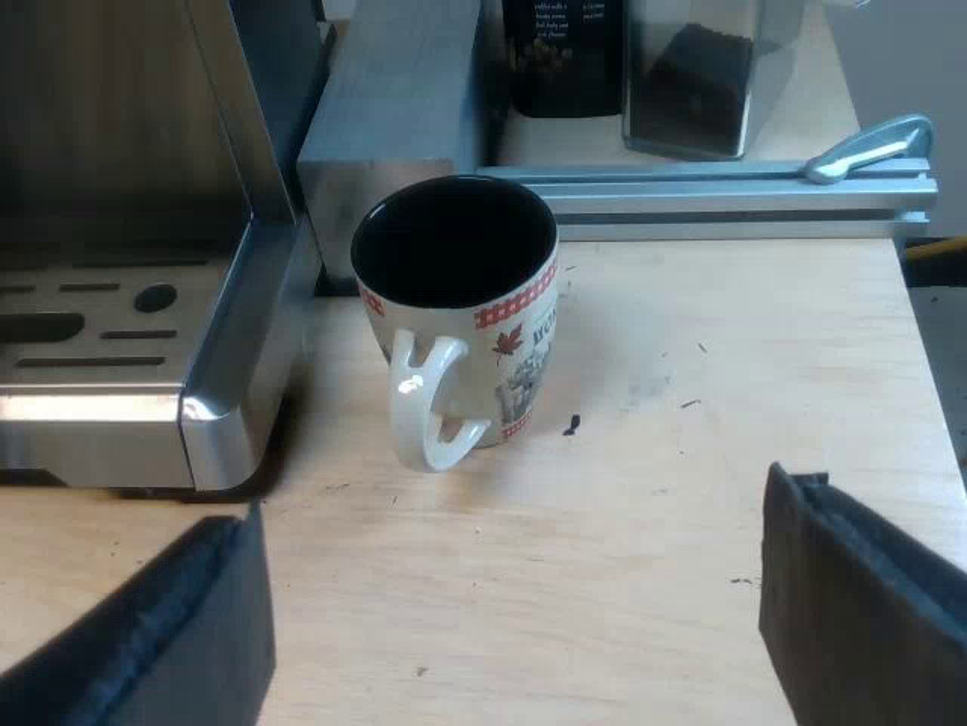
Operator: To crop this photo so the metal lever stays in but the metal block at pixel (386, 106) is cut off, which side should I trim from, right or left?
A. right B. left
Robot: B. left
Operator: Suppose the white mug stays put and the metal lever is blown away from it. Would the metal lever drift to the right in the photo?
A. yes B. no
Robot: A. yes
